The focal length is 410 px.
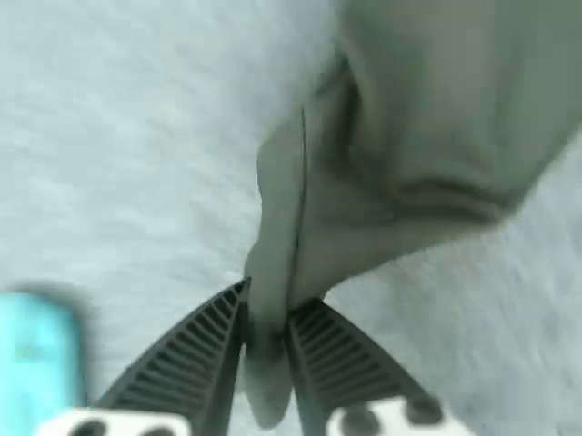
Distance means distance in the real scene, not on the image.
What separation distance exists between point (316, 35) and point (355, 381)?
0.561ft

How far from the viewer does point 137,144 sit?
0.727 feet

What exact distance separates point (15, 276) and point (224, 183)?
131 mm

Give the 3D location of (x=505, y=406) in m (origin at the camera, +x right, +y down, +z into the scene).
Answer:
(0.120, 0.105, 0.224)

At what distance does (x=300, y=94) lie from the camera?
8.21 inches

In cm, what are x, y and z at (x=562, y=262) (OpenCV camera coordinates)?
(14.4, 2.5, 21.4)

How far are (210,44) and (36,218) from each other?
135mm

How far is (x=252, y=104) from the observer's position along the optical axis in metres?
0.213

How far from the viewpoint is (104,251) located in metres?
0.231

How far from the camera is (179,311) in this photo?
23.3 centimetres

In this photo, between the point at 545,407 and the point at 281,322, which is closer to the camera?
the point at 281,322

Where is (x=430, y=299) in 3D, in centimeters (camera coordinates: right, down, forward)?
(7.8, 4.6, 22.0)

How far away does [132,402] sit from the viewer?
0.080m

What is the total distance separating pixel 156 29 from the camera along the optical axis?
0.687ft

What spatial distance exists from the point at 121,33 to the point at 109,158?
6.4cm

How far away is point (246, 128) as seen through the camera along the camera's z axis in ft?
0.704

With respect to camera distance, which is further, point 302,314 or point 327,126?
point 327,126

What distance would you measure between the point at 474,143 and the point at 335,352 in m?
0.117

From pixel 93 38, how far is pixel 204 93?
0.207 ft

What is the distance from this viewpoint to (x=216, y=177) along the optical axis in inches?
8.65

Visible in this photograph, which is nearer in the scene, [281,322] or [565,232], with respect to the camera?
[281,322]
